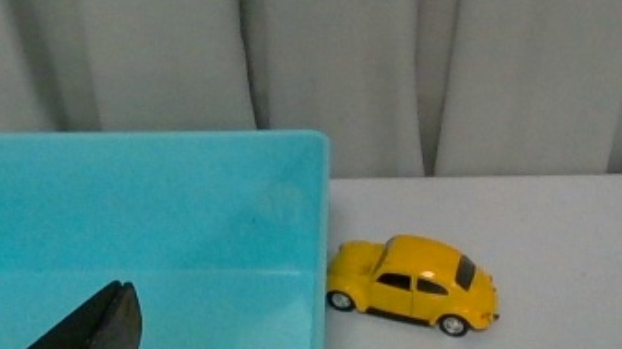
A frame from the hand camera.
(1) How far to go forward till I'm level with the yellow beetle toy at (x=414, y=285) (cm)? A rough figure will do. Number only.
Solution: 25
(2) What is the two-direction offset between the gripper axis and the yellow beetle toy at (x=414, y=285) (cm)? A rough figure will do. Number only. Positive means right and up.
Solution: (2, -22)
